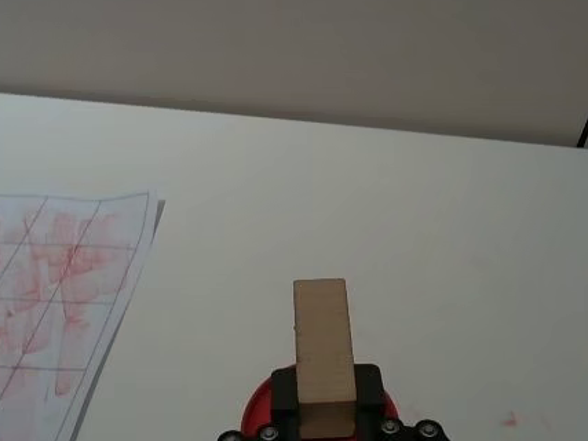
depth of the spot at pixel (x=254, y=387): 249 mm
the stamp seen at (x=322, y=357) depth (from camera): 172 mm
3D distance between the spot at pixel (x=583, y=117) and the stamp seen at (x=322, y=357): 283 mm
the spot at pixel (x=547, y=160) or the spot at pixel (x=126, y=425) nearer camera: the spot at pixel (x=126, y=425)
camera-to-spot at pixel (x=583, y=117) distance: 356 mm
